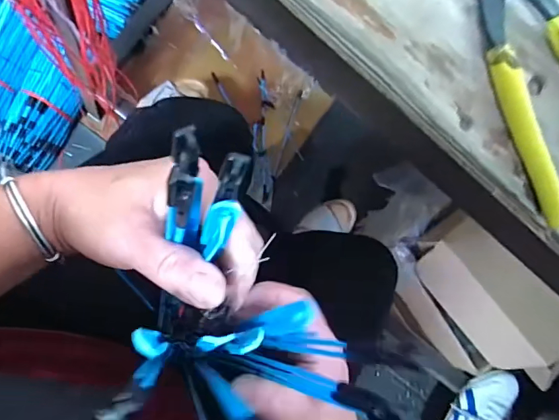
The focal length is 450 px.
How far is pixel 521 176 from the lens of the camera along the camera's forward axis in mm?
289

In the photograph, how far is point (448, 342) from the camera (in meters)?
0.909

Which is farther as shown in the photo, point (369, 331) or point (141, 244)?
point (369, 331)

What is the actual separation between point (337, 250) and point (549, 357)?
0.550 meters

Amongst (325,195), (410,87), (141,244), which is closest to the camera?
(141,244)

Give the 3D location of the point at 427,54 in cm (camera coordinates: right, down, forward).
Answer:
(7.8, -8.4, 27.6)

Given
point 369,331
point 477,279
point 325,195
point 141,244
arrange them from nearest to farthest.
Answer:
point 141,244
point 369,331
point 477,279
point 325,195

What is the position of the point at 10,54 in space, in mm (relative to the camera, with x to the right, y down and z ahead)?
(-518, -299, 816)

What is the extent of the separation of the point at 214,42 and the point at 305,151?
0.332m

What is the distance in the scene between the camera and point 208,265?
0.595ft

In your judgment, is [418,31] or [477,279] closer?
[418,31]

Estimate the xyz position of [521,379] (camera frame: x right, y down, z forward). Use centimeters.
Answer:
(47.5, 34.7, 97.4)

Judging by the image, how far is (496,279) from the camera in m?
0.813

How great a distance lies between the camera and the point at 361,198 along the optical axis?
41.08 inches

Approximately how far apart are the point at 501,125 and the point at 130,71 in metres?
0.879

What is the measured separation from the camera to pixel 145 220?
18.5cm

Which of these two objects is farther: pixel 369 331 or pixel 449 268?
pixel 449 268

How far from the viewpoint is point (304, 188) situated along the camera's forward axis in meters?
1.109

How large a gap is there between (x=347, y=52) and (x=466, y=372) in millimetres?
849

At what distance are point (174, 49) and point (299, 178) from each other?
418mm

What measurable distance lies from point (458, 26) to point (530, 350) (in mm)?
694

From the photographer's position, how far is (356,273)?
50.5 centimetres

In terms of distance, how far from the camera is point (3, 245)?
0.677ft
